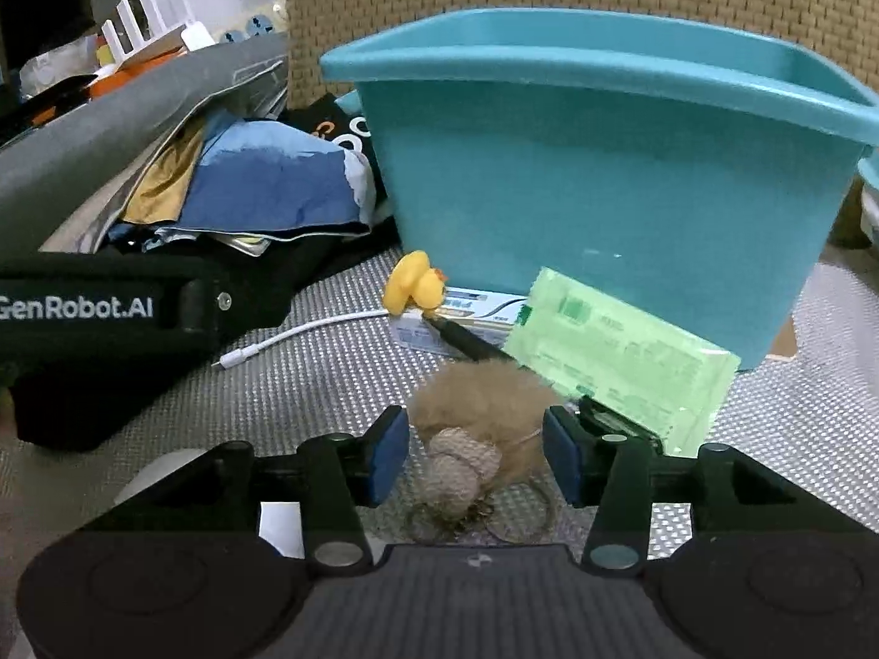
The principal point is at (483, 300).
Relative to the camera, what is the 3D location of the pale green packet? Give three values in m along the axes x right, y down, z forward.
(0.051, 0.014, 0.207)
